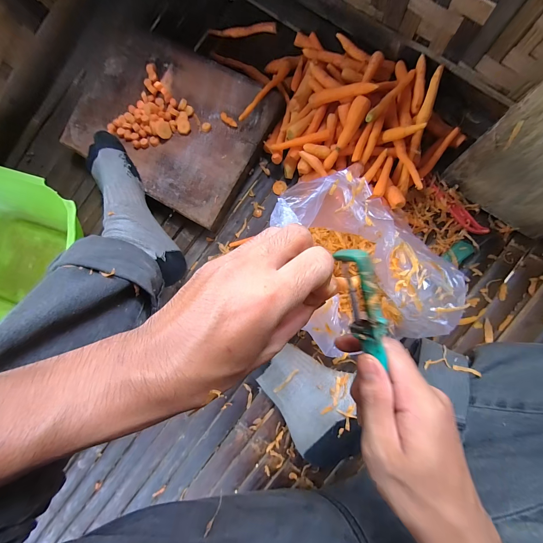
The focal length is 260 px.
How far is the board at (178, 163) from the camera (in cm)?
42.0
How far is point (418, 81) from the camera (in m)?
0.35
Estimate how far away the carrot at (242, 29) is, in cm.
43.4
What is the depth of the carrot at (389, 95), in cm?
34.7
